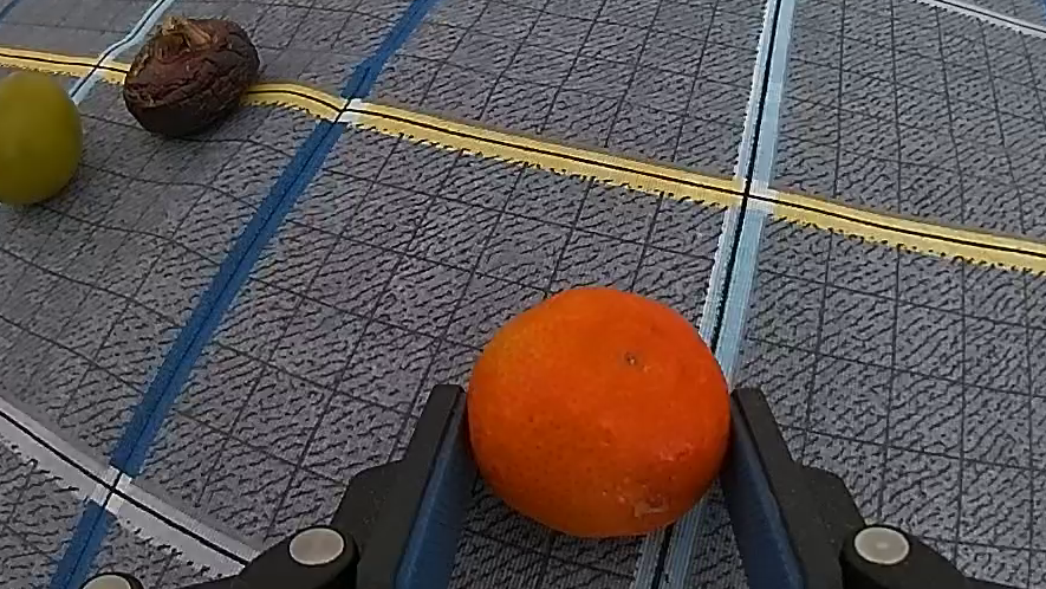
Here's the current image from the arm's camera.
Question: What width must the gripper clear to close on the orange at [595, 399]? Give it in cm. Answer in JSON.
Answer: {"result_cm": 4}

